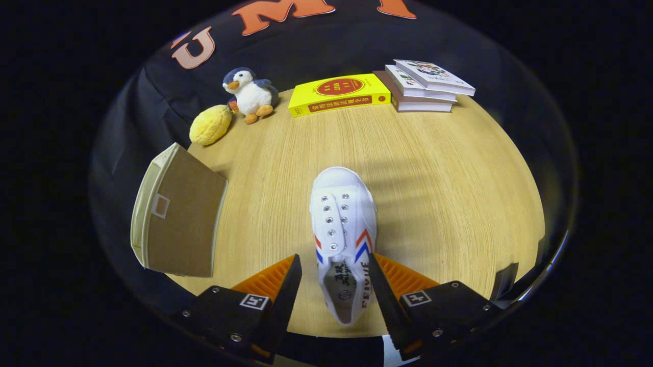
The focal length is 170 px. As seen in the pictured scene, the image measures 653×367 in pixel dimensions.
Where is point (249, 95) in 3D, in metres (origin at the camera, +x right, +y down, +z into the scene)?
(-0.237, -0.313, 0.364)

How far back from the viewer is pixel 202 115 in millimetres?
367

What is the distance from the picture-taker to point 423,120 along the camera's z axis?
30.7 cm

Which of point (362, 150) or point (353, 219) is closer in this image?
point (353, 219)

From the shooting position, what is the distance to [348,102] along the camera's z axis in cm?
35.5

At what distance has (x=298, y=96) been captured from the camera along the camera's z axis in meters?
0.385

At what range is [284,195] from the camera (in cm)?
29.0

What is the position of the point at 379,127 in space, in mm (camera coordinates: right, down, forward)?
(100, -152, 320)

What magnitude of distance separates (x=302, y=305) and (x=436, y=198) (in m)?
0.285

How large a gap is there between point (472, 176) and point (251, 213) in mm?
421

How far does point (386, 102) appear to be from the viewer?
34.8 centimetres

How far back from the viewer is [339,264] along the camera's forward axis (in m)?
0.161

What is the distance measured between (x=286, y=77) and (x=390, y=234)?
712 mm

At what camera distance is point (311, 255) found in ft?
0.757

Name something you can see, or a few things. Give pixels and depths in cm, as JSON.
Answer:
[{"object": "shoe", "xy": [342, 229], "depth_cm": 17.9}]

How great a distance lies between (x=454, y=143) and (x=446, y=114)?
4.40 inches

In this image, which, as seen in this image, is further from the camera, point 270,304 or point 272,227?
point 272,227

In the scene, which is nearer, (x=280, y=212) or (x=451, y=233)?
(x=451, y=233)
